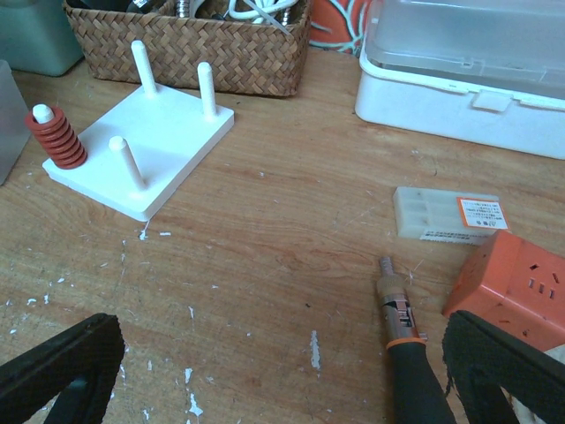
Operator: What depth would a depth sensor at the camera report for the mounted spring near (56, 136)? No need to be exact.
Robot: 0.29 m
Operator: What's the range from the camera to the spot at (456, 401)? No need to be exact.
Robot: 0.23 m
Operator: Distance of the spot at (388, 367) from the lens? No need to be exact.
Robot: 0.24 m
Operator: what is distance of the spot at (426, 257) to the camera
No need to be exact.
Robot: 0.30 m
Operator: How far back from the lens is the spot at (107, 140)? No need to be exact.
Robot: 0.35 m
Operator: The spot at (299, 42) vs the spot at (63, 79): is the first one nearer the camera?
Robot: Yes
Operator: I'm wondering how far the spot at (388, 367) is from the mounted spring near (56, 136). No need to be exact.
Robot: 0.32 m
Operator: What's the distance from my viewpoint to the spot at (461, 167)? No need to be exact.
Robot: 0.37 m
